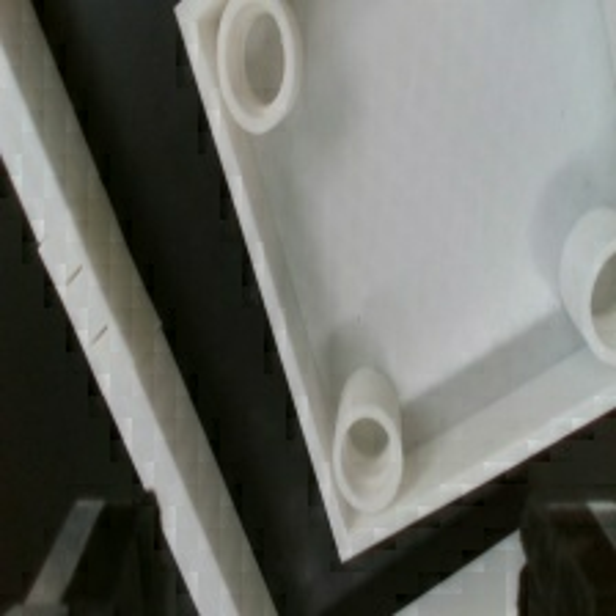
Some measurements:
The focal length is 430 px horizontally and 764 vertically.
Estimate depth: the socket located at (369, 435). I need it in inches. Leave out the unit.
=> 9.1
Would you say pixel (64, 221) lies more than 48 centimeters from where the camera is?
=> No
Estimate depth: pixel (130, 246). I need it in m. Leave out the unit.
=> 0.230
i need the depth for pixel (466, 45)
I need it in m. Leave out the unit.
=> 0.193
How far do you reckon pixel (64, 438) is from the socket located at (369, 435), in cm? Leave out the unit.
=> 18.0
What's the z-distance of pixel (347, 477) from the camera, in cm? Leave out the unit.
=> 21.2
